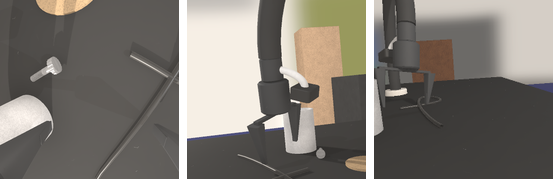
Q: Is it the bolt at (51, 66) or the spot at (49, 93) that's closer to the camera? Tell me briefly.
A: The bolt at (51, 66) is the nearer one.
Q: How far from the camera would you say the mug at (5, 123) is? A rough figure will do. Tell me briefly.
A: The depth is 10 centimetres.
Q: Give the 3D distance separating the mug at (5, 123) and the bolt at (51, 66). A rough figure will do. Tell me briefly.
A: Looks like 7 centimetres.
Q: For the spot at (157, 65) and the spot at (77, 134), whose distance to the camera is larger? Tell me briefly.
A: The spot at (77, 134) sits farther back.
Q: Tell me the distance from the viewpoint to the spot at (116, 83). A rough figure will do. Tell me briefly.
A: Maybe 13 centimetres.
